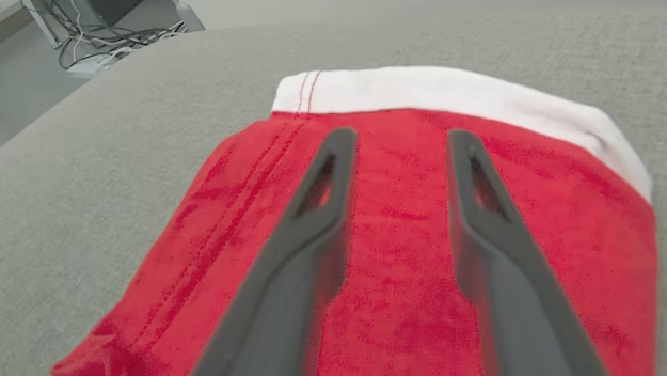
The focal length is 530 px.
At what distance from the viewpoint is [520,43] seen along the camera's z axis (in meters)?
0.28

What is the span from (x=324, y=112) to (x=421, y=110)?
0.04 m

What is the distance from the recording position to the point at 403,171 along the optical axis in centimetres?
16.2

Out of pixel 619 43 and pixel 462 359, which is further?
pixel 619 43

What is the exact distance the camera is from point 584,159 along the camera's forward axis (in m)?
0.14

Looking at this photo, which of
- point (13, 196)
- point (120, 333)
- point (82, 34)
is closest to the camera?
point (120, 333)

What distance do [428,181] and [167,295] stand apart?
0.289 feet

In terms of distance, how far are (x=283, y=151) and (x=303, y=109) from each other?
2.1cm

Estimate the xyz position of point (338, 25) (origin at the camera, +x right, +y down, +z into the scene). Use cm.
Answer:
(0.4, -13.4, 42.1)

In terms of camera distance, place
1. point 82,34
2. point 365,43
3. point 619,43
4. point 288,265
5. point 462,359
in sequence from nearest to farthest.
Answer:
1. point 288,265
2. point 462,359
3. point 619,43
4. point 365,43
5. point 82,34

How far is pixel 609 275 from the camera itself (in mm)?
129

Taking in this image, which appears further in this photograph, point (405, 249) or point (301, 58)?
point (301, 58)

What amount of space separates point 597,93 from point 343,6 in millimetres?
624

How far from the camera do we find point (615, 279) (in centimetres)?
12.9

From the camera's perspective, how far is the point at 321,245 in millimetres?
79

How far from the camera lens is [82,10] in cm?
196.0

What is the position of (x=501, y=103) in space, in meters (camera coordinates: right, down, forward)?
(0.054, -0.027, 0.161)

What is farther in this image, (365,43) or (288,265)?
(365,43)

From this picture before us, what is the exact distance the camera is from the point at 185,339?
166mm

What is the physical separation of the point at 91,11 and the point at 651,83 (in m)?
2.11

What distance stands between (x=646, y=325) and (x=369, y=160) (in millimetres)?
90

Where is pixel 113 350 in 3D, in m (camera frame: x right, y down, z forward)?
(-0.063, 0.046, 0.168)

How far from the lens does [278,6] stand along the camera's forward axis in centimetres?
88.7
